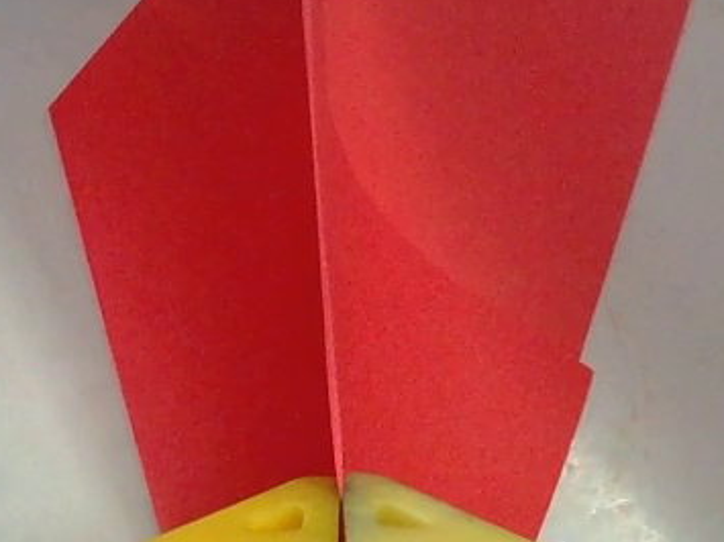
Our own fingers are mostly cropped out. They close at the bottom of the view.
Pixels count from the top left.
Please give the horizontal and the vertical move that line up the jaws with the sheet near (x=468, y=131). Use cm. No need to be exact.

2 centimetres right, then 2 centimetres up

Going 13 centimetres along the direction the fingers point: short of the sheet near (x=468, y=131) still? Return a boolean.

False

